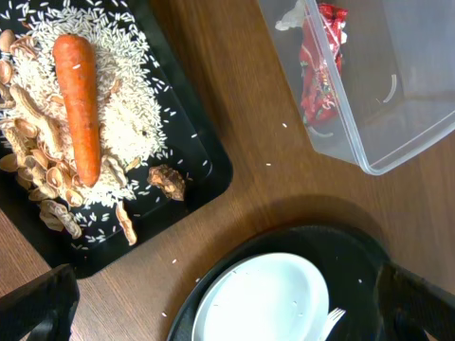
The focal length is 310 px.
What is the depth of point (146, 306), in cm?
34.4
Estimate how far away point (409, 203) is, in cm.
45.9
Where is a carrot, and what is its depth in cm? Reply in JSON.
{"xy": [73, 50], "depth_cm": 24.9}
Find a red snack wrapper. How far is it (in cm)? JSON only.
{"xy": [318, 103], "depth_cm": 31.5}
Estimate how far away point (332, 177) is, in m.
0.400
